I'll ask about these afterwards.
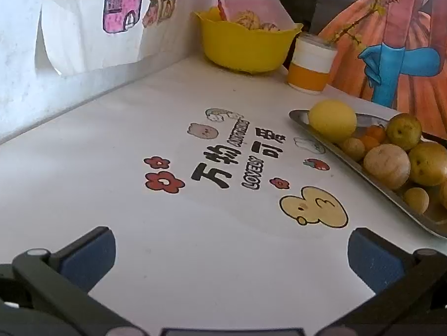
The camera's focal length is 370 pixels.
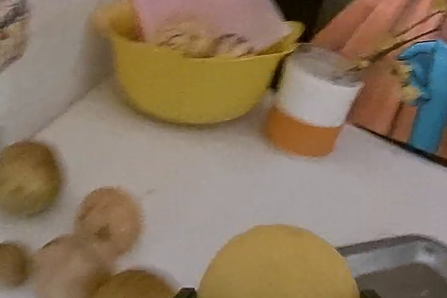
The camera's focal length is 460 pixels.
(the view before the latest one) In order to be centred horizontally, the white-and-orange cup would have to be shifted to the left.
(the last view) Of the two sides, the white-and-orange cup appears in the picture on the right.
